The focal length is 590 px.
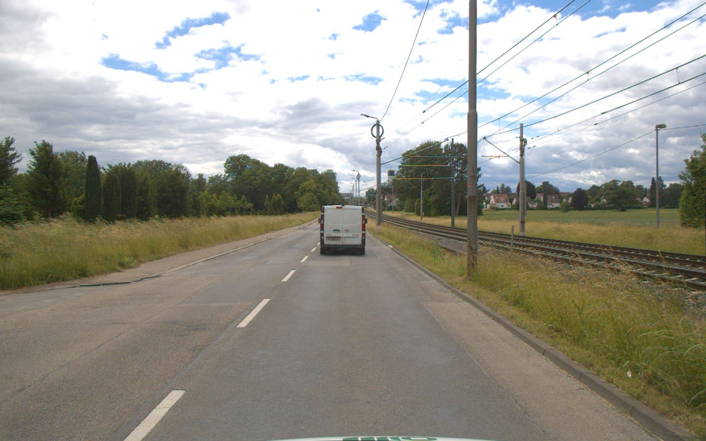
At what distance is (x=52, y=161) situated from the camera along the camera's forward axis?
30.5 metres

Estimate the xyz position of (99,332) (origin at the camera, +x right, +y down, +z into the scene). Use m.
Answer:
(-3.57, 1.51, 8.18)

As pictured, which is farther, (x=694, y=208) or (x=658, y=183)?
(x=694, y=208)

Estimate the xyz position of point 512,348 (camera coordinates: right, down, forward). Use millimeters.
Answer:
(1813, 1482, 7005)

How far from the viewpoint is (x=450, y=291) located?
12.3 m

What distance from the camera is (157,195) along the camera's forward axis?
43.3 m

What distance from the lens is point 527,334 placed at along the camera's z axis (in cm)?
764

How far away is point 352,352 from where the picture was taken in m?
6.79

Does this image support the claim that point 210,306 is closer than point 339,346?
No

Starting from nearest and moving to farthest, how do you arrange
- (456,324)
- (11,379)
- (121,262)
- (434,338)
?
1. (11,379)
2. (434,338)
3. (456,324)
4. (121,262)

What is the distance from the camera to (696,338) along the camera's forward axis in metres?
4.30

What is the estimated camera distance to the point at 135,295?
1257 cm

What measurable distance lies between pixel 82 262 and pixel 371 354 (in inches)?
481

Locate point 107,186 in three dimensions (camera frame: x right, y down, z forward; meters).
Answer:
(-16.33, -1.88, 38.53)

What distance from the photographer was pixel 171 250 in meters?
24.3

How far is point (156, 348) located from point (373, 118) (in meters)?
41.0

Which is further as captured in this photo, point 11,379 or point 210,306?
point 210,306

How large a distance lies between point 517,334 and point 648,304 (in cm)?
280

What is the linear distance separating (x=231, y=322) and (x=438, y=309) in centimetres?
349

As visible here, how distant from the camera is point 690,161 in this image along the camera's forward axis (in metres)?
35.8

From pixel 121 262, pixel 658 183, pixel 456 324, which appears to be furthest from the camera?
pixel 658 183

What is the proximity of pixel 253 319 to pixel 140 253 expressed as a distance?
1264 centimetres

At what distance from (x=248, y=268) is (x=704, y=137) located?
3046 centimetres
